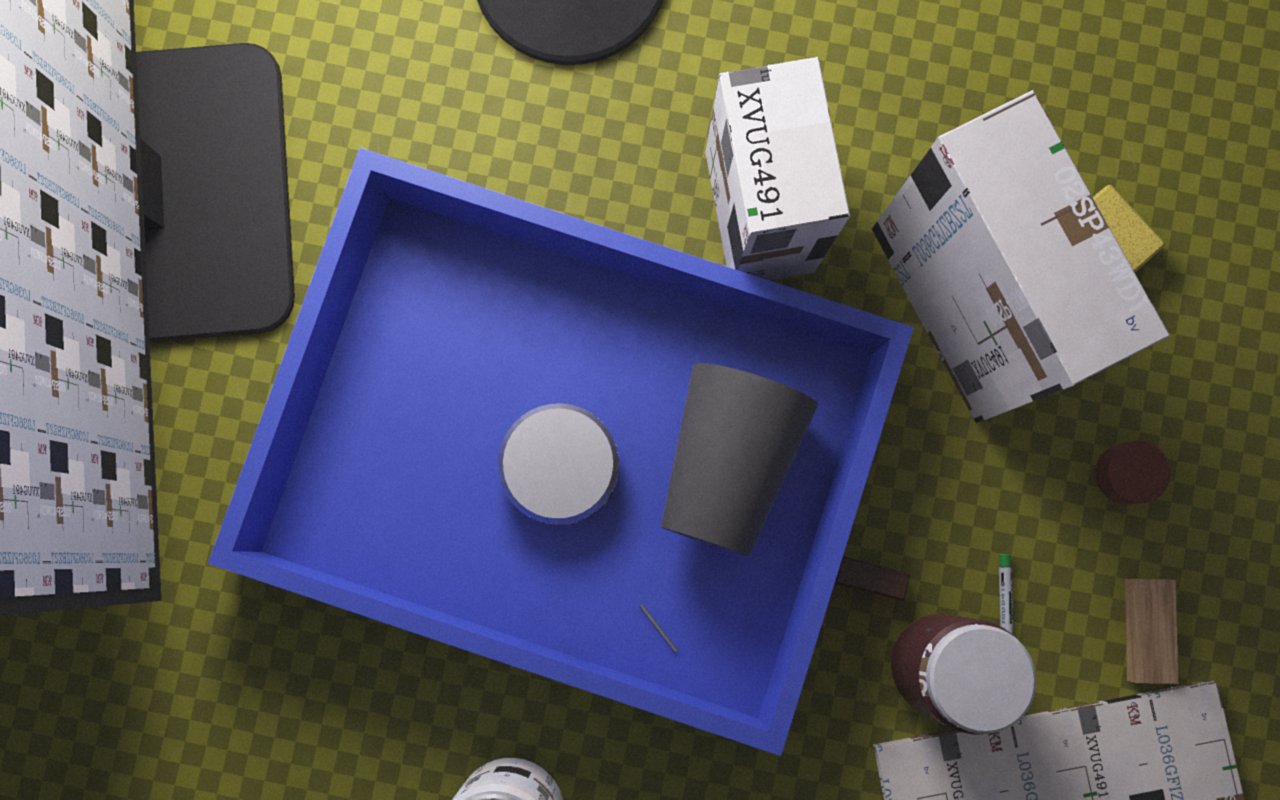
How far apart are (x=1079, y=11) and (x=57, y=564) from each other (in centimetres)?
80.9

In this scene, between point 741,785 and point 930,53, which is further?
point 930,53

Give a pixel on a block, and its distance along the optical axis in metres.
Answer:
[1151,631], 0.943 metres

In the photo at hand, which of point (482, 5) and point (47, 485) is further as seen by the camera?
point (482, 5)

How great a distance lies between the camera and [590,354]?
0.98m

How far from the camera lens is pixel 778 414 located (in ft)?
2.92

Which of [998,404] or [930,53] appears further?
[930,53]

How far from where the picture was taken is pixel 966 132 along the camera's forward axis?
2.546ft

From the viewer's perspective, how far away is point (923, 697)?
855 millimetres

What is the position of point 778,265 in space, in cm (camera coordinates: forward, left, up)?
(93.8, -9.7, 9.5)

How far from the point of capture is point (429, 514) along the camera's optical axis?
3.162ft

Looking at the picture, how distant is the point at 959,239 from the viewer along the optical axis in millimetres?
824

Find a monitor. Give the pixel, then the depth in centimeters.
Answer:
(97, 278), 81.7 centimeters

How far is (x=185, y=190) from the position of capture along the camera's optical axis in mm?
984

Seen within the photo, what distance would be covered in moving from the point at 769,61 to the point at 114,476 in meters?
0.55

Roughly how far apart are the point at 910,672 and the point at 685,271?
0.31m

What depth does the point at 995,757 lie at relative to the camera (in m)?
0.94

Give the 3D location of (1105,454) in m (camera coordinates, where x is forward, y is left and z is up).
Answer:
(0.965, -0.337, -0.039)

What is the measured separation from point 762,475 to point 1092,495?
0.26 meters
